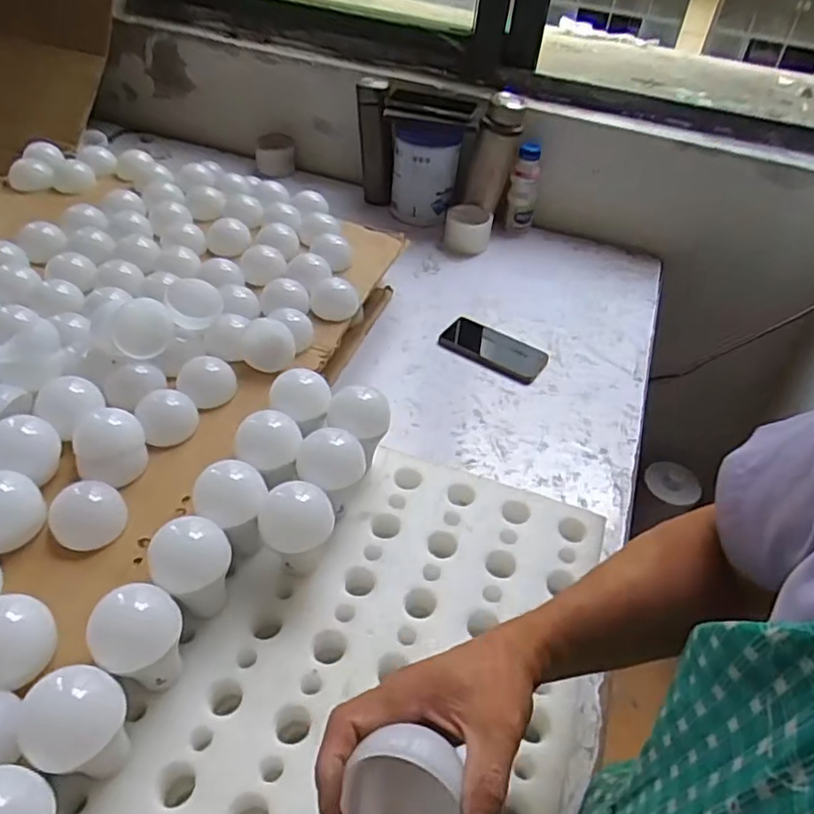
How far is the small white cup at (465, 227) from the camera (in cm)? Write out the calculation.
Edges: (468, 204), (468, 256)
True size: about 9.9 cm
Size in the image = 256 - 204 = 52 px
Focal length: about 650 px
Depth = focal length * true size / size in the image = 650 * 9.9 / 52 = 123.8 cm
